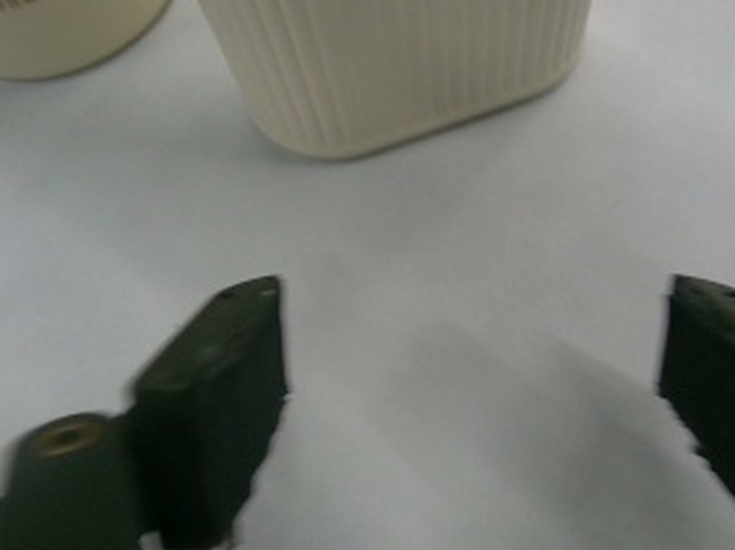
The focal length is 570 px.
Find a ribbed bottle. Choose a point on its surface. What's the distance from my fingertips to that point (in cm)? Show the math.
Where the fingertips would meet: at (468, 311), depth ≈ 11.2 cm
Ribbed bottle: at (394, 45), depth ≈ 12.7 cm
Ahead = object depth − fingertip depth = 12.7 − 11.2 = 1.5 cm
Right of the fingertips ≈ -1.5 cm
Down from the fingertips ≈ -5.9 cm
Distance = √(ahead² + right² + down²) = √(1.5² + (-1.5)² + (-5.9)²) = 6.3 cm
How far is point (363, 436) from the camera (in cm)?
12.0
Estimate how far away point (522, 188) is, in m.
0.145
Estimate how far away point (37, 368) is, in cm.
13.2
